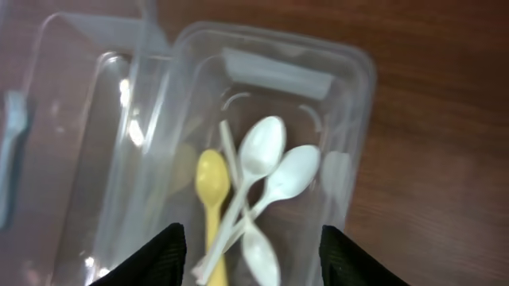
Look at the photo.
### How far is the yellow spoon at [212, 179] from where the fingertips are?
15.6 centimeters

### How far must the jaws travel forward to reach the level of the white spoon at [262, 146]?
15.1 centimeters

### In which direction and by how much should the end effector translate sideways to align with the white spoon at [262, 146]?
right by 0.9 centimeters

